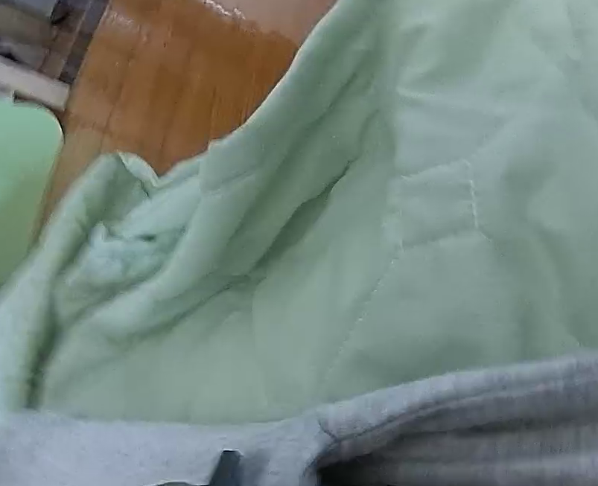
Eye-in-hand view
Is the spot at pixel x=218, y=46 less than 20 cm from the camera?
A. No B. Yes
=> A.
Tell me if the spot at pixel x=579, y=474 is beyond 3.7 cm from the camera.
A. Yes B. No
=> A.
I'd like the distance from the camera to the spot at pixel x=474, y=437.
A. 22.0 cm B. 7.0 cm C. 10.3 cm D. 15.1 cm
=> C.
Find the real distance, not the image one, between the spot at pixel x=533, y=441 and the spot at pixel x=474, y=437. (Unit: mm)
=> 12 mm
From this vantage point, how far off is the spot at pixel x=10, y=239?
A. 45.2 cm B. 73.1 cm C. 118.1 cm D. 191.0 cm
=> B.
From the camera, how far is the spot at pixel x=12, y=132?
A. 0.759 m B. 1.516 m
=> A.
